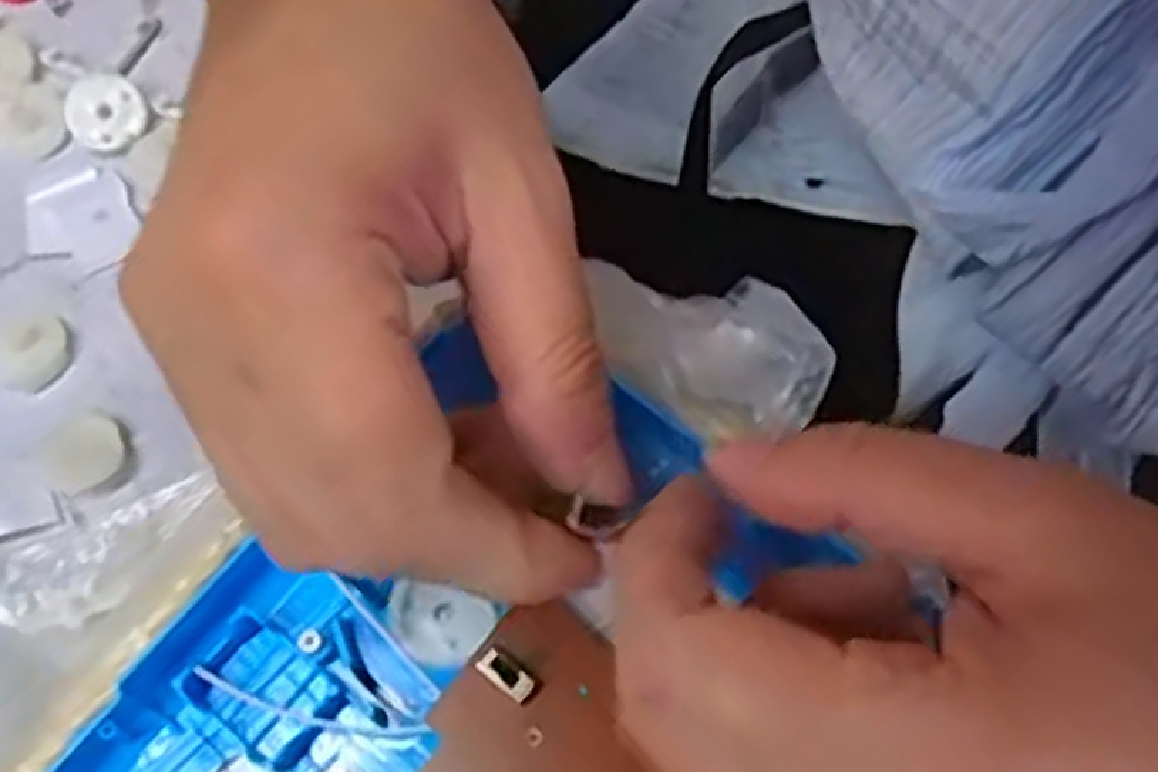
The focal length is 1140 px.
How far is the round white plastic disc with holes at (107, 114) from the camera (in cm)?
33.7
